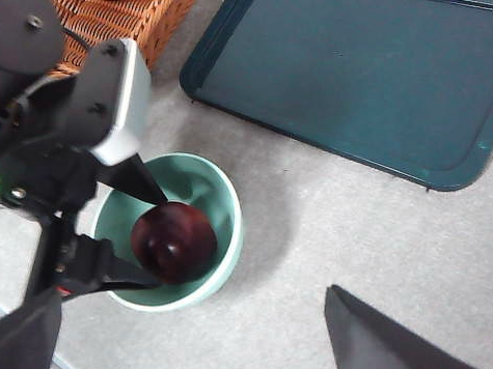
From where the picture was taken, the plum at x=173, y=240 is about 32.6 cm away.
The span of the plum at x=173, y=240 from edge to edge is 5.8 cm.
